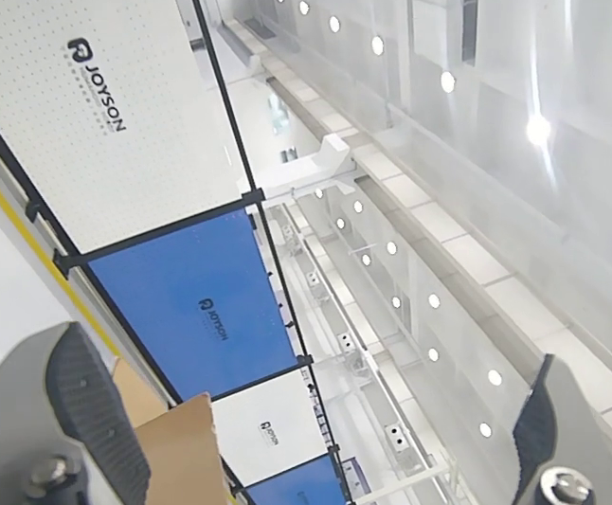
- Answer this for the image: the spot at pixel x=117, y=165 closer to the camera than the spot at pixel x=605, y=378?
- yes
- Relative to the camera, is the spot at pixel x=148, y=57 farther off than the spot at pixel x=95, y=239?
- no
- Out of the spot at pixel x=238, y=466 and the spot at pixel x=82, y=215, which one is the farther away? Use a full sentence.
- Measured from the camera, the farther of the spot at pixel x=238, y=466 and the spot at pixel x=82, y=215 is the spot at pixel x=238, y=466.
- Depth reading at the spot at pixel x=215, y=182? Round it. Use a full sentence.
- The spot at pixel x=215, y=182 is at a depth of 2.5 meters.
